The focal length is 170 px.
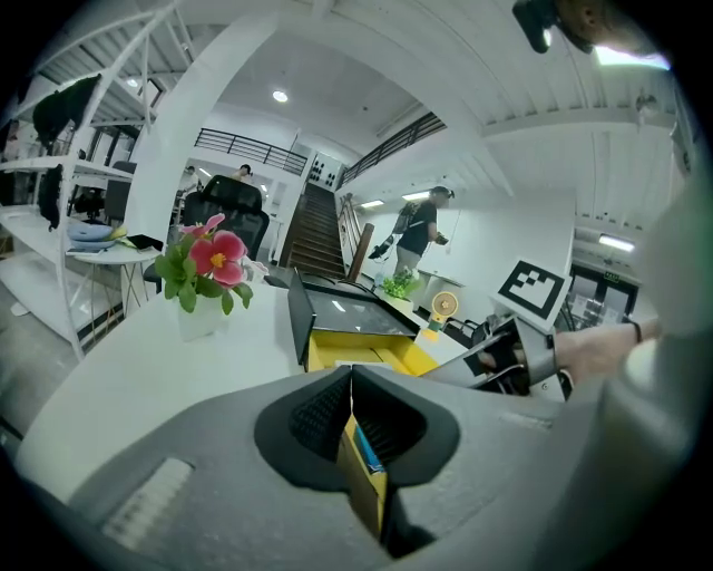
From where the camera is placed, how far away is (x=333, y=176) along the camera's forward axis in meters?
6.632

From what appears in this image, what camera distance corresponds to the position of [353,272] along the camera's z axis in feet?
10.804

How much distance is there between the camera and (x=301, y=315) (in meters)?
0.242

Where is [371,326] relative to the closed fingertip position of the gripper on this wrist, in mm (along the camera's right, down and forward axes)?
(23, 17, 165)

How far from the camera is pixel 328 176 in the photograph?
6.590 meters

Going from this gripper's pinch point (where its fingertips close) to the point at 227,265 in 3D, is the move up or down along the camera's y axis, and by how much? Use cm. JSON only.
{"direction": "up", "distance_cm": 7.3}

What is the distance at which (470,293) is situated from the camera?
2.373 meters

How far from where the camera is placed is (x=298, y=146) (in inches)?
219.41

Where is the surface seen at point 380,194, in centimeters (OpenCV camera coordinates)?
(77.1, -253.1, 439.1)

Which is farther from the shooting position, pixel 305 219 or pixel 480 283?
pixel 305 219

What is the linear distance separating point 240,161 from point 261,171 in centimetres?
85.6

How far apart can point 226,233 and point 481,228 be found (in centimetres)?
329.9

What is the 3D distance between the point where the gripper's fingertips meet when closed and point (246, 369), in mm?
158

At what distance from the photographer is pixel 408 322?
0.310 m

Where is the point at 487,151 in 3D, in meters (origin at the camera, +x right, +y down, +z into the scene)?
(1.582, -1.572, 1.356)

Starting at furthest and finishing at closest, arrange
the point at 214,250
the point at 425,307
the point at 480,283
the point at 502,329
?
1. the point at 425,307
2. the point at 480,283
3. the point at 214,250
4. the point at 502,329

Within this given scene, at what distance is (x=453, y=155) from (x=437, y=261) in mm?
1875

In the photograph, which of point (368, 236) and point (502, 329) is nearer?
point (502, 329)

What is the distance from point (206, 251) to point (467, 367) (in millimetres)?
268

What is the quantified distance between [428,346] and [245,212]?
112.1 centimetres

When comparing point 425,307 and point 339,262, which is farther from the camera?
point 339,262

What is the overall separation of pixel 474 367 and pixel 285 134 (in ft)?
26.173

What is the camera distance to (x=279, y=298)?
386 millimetres

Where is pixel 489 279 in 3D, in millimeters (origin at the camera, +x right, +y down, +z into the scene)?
(2063, -74, 2142)

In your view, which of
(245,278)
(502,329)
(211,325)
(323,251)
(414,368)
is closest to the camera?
(502,329)

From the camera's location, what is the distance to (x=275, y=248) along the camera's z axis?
8.817 feet

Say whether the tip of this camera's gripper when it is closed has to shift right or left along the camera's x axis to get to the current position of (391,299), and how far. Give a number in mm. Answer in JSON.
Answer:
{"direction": "right", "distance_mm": 107}
